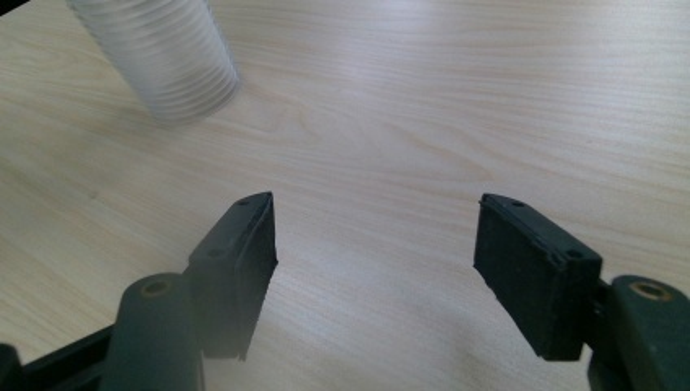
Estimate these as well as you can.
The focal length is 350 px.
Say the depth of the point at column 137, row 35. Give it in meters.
0.189 metres
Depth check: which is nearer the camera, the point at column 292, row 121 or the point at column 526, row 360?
The point at column 526, row 360
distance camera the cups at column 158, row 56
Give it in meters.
0.199 metres
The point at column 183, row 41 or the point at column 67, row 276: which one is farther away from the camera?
The point at column 183, row 41
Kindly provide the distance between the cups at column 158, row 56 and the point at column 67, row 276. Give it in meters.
0.126 metres
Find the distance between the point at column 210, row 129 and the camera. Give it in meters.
0.227 metres
